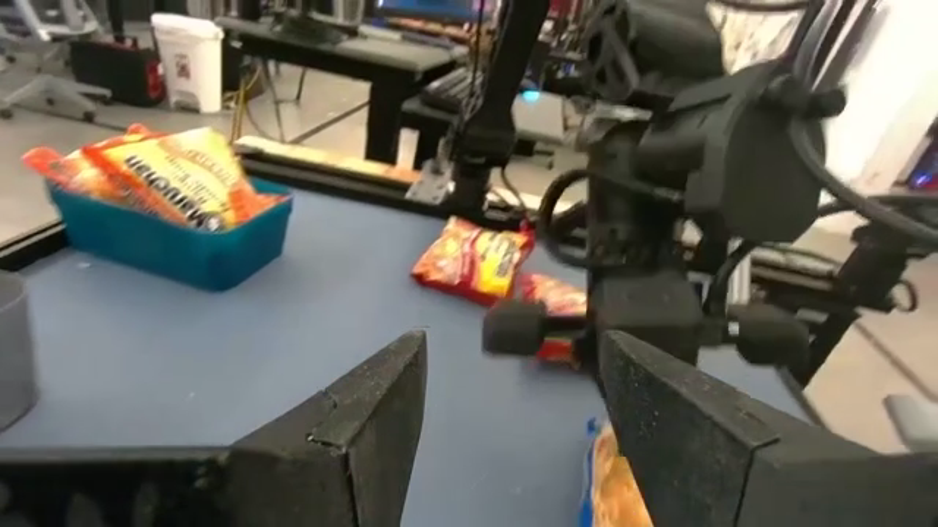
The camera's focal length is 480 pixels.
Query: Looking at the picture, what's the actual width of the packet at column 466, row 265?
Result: 10.1 cm
